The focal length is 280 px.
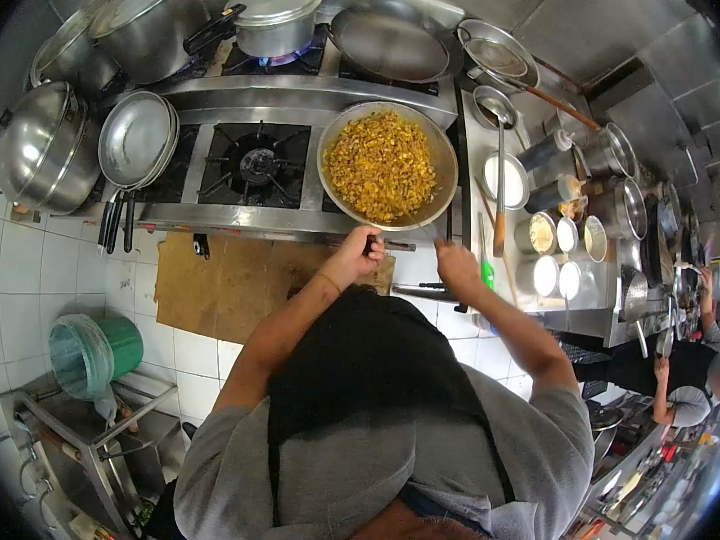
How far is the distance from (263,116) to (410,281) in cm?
102.9

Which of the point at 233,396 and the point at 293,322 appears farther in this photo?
the point at 293,322

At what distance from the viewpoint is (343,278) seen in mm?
500

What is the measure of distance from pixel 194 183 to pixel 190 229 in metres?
0.161

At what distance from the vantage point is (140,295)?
1.120m

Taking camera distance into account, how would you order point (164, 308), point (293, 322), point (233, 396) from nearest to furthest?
point (233, 396) → point (293, 322) → point (164, 308)

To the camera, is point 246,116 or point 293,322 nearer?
point 293,322

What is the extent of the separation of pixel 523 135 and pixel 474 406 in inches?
34.36

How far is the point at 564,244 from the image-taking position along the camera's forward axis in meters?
0.645

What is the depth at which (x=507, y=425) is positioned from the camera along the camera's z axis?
0.214 metres

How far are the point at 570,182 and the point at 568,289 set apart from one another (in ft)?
1.006

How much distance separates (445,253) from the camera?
1.664ft

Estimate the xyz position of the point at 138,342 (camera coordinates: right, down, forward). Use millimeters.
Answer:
(-1197, 406, 1111)

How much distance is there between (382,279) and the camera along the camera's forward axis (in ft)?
4.563

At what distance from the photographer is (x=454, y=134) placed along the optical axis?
72.5cm

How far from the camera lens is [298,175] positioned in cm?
70.9

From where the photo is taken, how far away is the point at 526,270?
706mm

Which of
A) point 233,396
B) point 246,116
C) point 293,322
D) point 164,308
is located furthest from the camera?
point 164,308

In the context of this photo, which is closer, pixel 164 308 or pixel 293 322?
pixel 293 322

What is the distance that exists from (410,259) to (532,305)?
80.0 centimetres

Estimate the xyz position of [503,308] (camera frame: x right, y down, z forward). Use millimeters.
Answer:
(247, 69, 430)

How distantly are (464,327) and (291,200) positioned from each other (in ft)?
3.977

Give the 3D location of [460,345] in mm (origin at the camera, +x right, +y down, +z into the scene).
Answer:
(578, 441, 1493)
